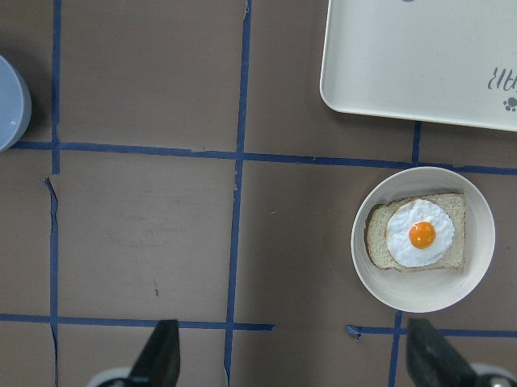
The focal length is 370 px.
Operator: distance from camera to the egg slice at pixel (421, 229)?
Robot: 49.3 cm.
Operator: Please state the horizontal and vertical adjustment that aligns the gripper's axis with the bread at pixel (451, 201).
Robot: Right by 24.1 cm, up by 0.9 cm.
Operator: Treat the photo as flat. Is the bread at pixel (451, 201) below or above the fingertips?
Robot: Above.
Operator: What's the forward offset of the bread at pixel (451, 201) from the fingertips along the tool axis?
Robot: 34.9 cm.
